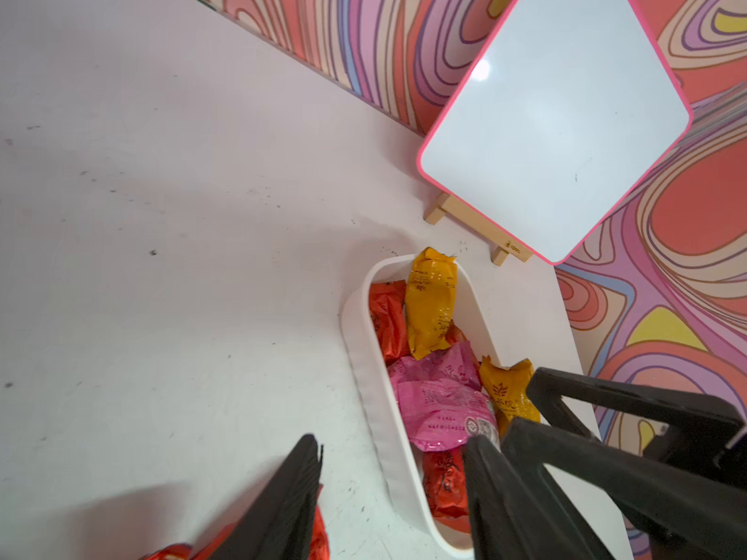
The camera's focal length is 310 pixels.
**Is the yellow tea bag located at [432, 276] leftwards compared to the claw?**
no

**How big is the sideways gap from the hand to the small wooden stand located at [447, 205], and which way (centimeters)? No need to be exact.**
8 centimeters to the right

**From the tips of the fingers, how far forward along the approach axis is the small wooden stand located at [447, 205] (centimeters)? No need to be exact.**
36 centimeters

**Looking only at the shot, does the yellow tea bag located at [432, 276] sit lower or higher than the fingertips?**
higher

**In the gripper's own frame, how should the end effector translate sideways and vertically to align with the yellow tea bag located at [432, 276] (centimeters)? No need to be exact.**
4 centimeters to the right, then 6 centimeters down

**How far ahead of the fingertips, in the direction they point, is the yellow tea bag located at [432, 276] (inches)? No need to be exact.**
9 inches

